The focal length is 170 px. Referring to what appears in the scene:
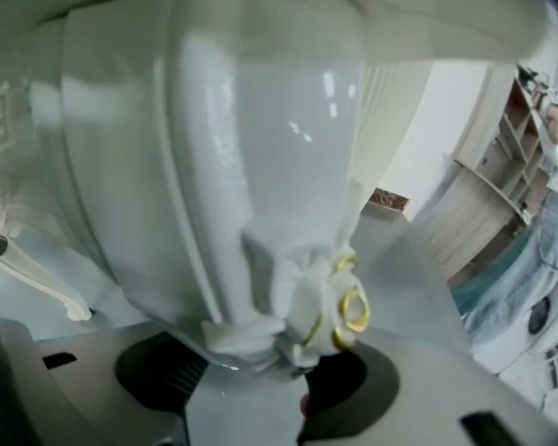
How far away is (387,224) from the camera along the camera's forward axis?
0.653m

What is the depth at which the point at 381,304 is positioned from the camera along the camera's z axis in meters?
0.399

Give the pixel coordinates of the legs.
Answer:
[58,290]

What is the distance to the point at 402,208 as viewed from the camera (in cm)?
72.6

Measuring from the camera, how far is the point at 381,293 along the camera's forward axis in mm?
427

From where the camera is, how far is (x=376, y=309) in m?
0.385

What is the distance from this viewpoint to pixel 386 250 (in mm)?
554

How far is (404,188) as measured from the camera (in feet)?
2.146

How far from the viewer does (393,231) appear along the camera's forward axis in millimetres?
634
